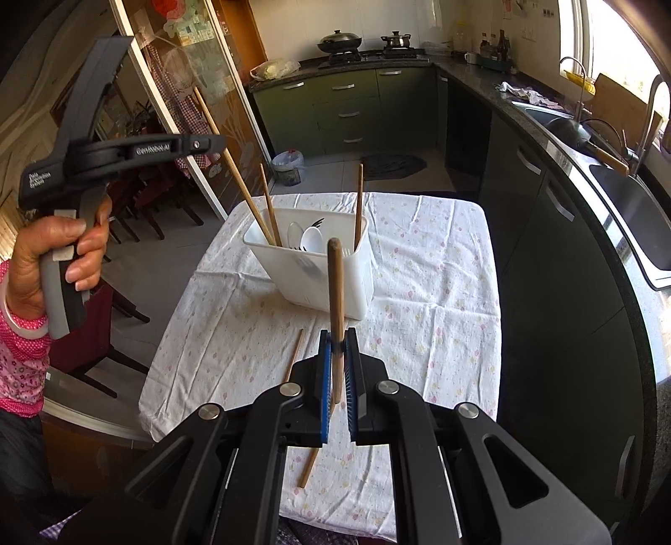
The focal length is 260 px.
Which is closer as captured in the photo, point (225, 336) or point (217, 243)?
point (225, 336)

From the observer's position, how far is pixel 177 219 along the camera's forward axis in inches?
80.23

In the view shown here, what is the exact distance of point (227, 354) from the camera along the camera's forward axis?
0.389 metres

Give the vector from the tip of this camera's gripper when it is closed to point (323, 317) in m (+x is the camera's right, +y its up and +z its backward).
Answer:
(-0.016, -0.026, -0.265)

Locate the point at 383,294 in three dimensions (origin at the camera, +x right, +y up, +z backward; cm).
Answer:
(7.8, -2.7, -39.5)

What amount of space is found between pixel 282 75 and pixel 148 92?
106.5 cm

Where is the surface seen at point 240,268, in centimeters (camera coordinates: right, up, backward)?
(-18.5, 1.6, -49.1)

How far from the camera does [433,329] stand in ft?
1.137

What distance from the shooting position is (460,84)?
2.830ft

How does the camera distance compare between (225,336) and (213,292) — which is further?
(213,292)

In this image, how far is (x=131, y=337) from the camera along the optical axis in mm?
1388

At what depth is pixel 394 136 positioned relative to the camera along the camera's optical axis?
1.706m

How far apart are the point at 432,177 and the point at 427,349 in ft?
5.366

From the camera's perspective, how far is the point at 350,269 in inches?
10.59

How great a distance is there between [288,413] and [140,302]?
6.824 feet

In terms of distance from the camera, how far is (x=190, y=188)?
2.146 m

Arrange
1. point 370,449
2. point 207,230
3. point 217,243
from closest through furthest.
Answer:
1. point 370,449
2. point 217,243
3. point 207,230

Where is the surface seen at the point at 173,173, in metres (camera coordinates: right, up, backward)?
(-1.132, 0.734, -1.472)

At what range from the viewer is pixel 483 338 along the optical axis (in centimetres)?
32.0

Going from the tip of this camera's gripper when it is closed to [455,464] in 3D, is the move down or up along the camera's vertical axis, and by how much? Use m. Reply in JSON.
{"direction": "down", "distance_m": 0.016}

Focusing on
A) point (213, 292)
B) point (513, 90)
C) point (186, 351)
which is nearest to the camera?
point (186, 351)

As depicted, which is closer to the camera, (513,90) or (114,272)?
(513,90)

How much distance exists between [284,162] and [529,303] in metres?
1.842

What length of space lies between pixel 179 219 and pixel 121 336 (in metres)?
1.155

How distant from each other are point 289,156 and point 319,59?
93.5 centimetres

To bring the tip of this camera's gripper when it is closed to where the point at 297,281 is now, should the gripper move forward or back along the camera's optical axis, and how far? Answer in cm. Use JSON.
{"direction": "forward", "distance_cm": 20.6}

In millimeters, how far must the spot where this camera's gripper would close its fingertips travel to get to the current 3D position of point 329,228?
197
